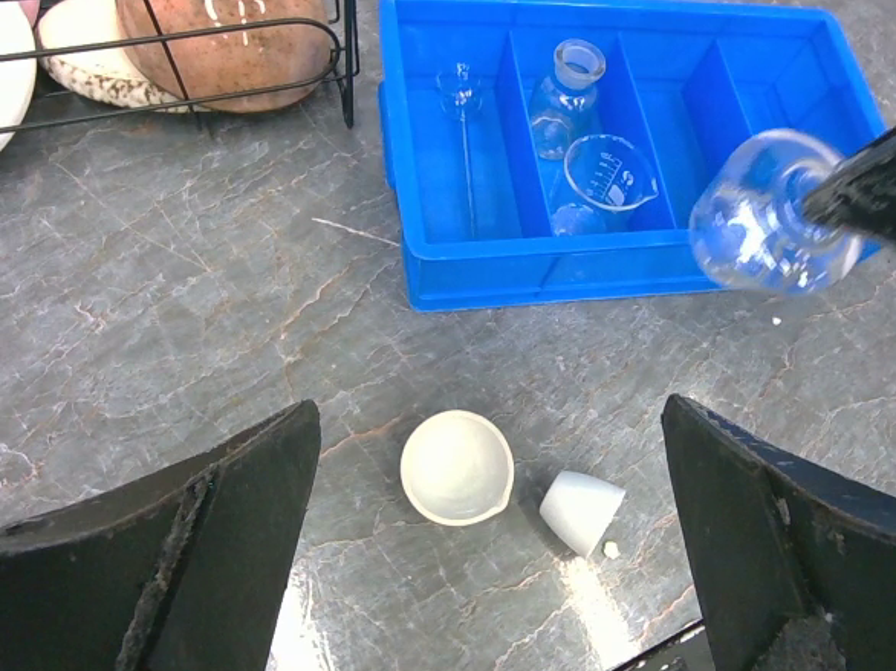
The remaining forward travel before the fingers are even with the white bowl near (456,459) is 8.9 cm.
The forward offset of the small white cup near (578,505) from the gripper's fingertips along the gripper's axis is 6.0 cm.
Right now, the smaller flask near (566,95) is 31.4 cm from the gripper tips.
To center on the white bowl near (456,459), the arm must translate left.
